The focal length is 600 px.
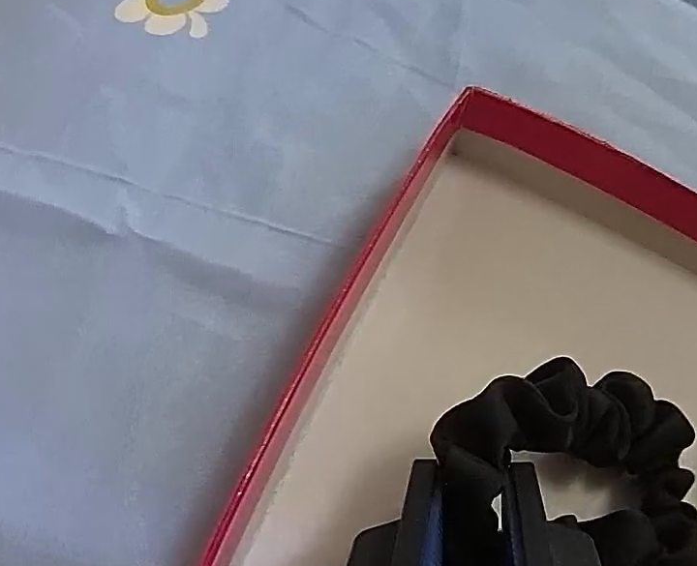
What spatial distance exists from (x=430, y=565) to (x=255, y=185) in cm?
12.4

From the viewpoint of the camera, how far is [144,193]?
0.172 metres

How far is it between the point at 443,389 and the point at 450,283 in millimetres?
32

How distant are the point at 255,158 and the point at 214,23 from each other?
0.071 metres

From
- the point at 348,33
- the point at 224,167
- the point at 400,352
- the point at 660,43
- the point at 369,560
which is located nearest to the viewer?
the point at 369,560

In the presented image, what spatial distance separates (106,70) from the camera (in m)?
0.195

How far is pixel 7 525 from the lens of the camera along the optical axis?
12.2 cm

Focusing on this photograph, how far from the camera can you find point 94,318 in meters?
0.151

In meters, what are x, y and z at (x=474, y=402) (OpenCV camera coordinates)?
(0.025, 0.024, 0.119)

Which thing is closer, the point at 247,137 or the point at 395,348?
the point at 395,348

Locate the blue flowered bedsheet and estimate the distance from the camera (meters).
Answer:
[65, 194], 0.169 meters

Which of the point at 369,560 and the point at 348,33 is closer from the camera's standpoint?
the point at 369,560

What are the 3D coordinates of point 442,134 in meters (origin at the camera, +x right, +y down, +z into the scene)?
(0.027, -0.044, 0.171)

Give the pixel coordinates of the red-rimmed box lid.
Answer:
[348, 310]

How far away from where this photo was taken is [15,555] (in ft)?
0.389

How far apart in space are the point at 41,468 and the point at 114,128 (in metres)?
0.108

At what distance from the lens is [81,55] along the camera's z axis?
19.8 cm

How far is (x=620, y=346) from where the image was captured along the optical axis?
6.41 inches

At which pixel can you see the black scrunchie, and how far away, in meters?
(603, 437), 0.126 meters

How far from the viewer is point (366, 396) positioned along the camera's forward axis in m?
0.149
